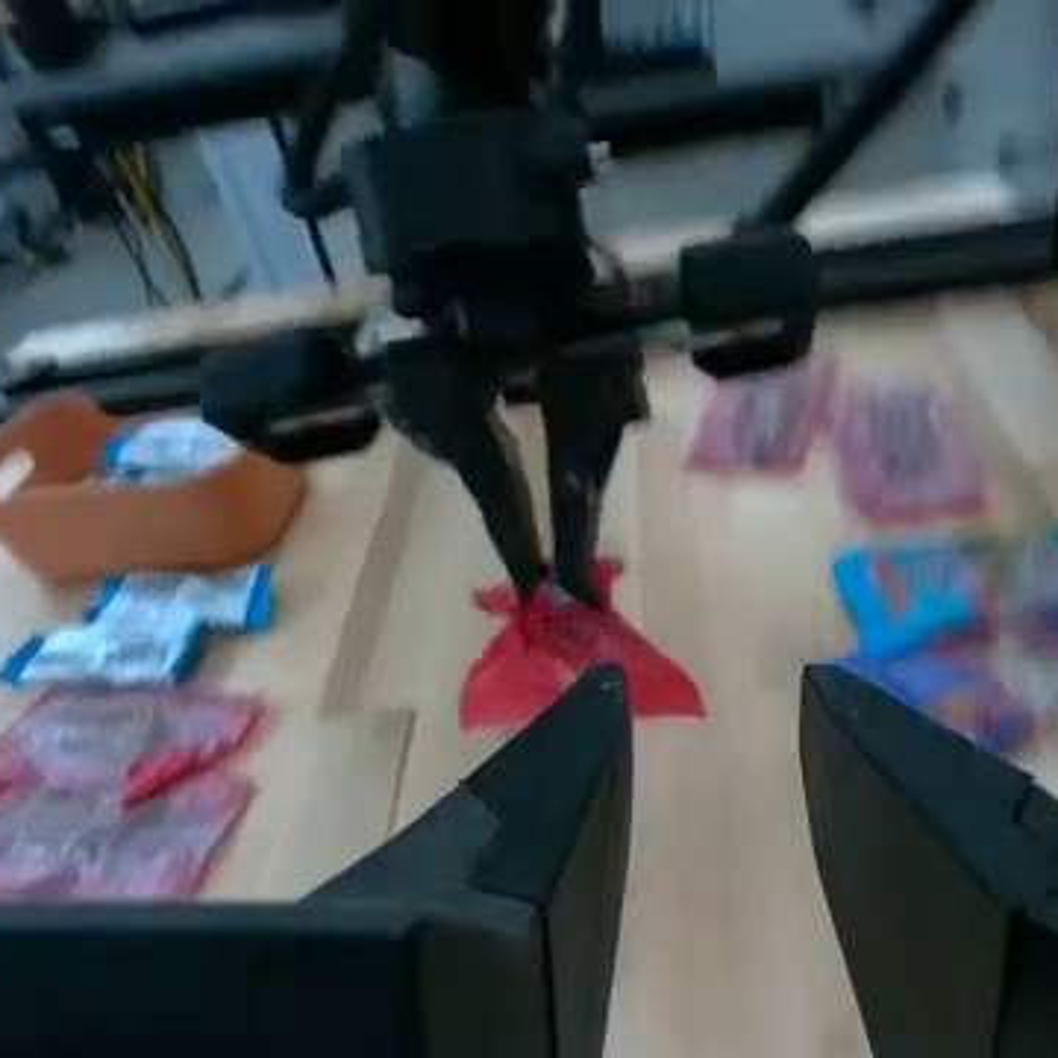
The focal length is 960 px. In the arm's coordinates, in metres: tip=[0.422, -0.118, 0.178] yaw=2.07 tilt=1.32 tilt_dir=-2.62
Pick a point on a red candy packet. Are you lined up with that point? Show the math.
Red candy packet: at (51, 847)
Going straight down, the gripper lands: below the image
Offset right in the image ≈ -0.239 m
Offset up in the image ≈ 0.136 m
Image right, in the arm's axes = (cos(yaw), sin(yaw)) = (cos(2.07), sin(2.07)) = (-0.479, 0.878)
Image up, in the arm's axes = (-sin(yaw), cos(yaw)) = (-0.878, -0.479)
Move = offset right * image right + offset up * image up = -0.239 * (-0.479, 0.878) + 0.136 * (-0.878, -0.479) = (-0.005, -0.275) m
New position = tip + move = (0.422, -0.118) + (-0.005, -0.275) = (0.417, -0.393) m
Length of the move = sqrt((-0.005)^2 + (-0.275)^2) = 0.275 m
Lined up (within 0.02 m)? 0.275 >= 0.02, so no
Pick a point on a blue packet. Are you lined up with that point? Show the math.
Blue packet: at (227, 601)
Going straight down, the gripper lands: below the image
Offset right in the image ≈ -0.210 m
Offset up in the image ≈ 0.254 m
Image right, in the arm's axes = (cos(yaw), sin(yaw)) = (cos(2.07), sin(2.07)) = (-0.479, 0.878)
Image up, in the arm's axes = (-sin(yaw), cos(yaw)) = (-0.878, -0.479)
Move = offset right * image right + offset up * image up = -0.210 * (-0.479, 0.878) + 0.254 * (-0.878, -0.479) = (-0.122, -0.306) m
New position = tip + move = (0.422, -0.118) + (-0.122, -0.306) = (0.300, -0.424) m
Length of the move = sqrt((-0.122)^2 + (-0.306)^2) = 0.329 m
Lined up (within 0.02 m)? 0.329 >= 0.02, so no
